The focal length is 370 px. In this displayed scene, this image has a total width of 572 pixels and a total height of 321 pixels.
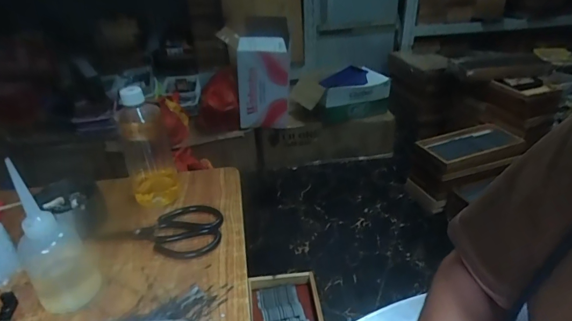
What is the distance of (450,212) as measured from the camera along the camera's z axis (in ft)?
5.53

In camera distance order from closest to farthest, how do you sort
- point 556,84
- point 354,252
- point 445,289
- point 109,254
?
point 445,289 < point 109,254 < point 354,252 < point 556,84

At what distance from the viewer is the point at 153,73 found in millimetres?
2125

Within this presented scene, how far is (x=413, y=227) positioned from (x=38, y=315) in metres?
1.46

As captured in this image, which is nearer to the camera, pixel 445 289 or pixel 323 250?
pixel 445 289

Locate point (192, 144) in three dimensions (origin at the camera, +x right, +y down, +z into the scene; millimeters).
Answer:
(-468, -82, 1877)

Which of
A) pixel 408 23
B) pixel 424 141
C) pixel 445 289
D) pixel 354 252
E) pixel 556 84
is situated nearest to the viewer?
pixel 445 289

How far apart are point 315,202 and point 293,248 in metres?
0.32

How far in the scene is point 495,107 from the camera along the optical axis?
1.72m

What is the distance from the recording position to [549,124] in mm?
1734

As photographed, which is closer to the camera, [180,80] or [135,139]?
[135,139]

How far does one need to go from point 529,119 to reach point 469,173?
0.42 meters

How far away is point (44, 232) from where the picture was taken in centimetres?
39.4

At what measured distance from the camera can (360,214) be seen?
5.620ft

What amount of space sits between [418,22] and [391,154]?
842mm

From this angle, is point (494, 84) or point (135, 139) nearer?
point (135, 139)

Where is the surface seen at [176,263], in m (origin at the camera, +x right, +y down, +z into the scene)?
(-0.142, 0.135, 0.487)

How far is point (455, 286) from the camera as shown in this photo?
1.262ft

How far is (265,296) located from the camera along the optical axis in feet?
3.67

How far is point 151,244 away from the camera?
1.701ft

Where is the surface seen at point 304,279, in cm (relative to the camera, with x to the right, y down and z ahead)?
(5.7, 36.6, 114.3)

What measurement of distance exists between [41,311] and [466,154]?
5.146 feet

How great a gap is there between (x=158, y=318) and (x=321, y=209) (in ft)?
4.55
